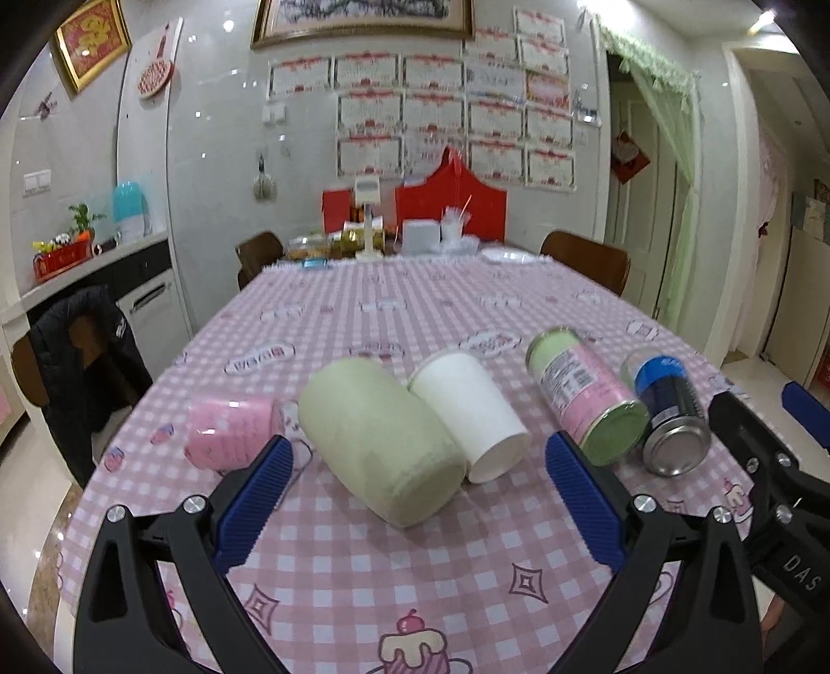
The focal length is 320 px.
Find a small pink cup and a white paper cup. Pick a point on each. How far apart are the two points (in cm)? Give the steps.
Small pink cup: pixel (228, 432), depth ≈ 19.0 cm
White paper cup: pixel (470, 415), depth ≈ 21.3 cm
Gap across the image ≈ 16.8 cm
Depth gap = 21.3 − 19.0 = 2.3 cm
Straight-line distance = √(gap across the image² + depth gap²) = √(16.8² + 2.3²) = 17.0 cm
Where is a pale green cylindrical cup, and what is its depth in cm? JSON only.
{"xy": [378, 441], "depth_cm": 16.8}
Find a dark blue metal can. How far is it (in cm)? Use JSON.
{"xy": [668, 409], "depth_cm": 19.0}
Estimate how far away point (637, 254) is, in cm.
184.7
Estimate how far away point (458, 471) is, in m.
0.18
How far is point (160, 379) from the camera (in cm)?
31.1
